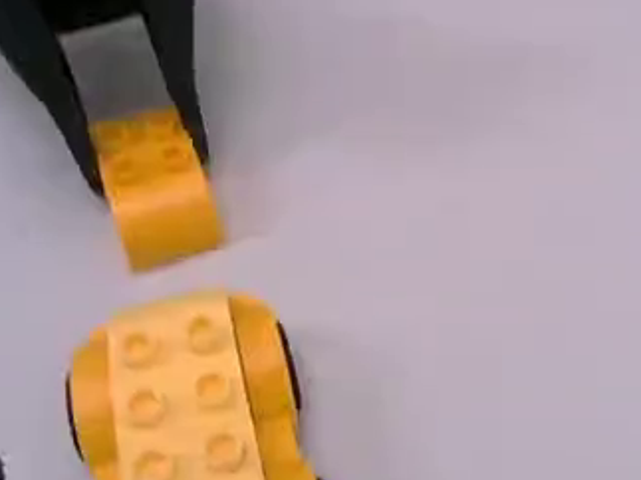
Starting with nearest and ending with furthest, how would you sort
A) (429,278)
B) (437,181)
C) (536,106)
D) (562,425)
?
(562,425) → (429,278) → (437,181) → (536,106)

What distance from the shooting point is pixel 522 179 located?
284 millimetres

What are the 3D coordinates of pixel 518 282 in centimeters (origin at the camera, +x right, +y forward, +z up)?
(6.6, 25.7, -1.4)

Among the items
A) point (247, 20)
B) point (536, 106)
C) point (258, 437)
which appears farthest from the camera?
point (247, 20)

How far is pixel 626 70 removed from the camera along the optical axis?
1.045 feet

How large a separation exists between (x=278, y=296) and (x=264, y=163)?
0.194 ft

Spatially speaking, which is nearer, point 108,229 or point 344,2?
point 108,229

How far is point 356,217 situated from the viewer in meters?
0.275

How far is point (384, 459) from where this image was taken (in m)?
0.223

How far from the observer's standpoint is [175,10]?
0.857 ft

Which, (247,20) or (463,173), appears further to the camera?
(247,20)

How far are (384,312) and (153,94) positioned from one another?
0.136 m

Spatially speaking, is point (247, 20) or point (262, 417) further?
point (247, 20)

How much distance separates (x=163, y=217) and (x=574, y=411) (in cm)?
14.2

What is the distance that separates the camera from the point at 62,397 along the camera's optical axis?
0.238 meters

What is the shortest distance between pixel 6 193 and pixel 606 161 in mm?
221

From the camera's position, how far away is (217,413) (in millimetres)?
192

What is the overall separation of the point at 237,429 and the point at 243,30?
20.3cm

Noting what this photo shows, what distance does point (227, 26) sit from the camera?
34.0 cm

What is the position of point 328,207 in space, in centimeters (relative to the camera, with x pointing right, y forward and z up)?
(0.3, 27.9, 1.2)

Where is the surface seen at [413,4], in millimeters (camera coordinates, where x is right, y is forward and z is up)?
(43, 348, 107)

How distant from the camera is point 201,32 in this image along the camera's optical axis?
0.339 metres

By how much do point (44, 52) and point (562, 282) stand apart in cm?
18.4
